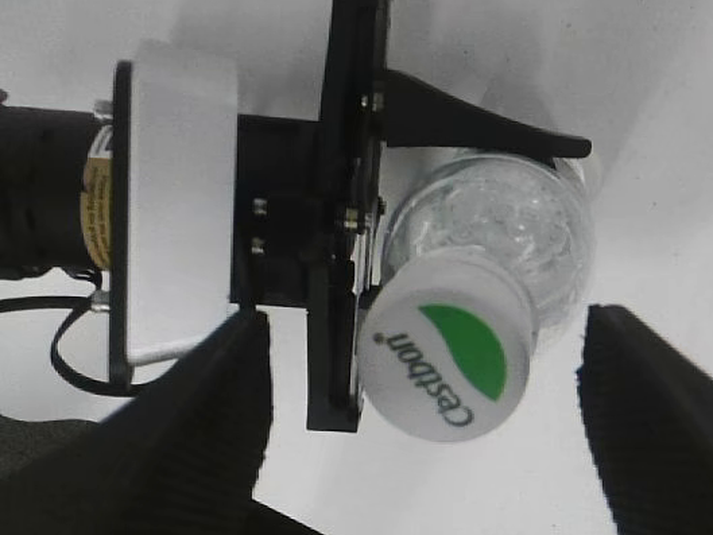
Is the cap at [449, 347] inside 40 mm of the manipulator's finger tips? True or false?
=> true
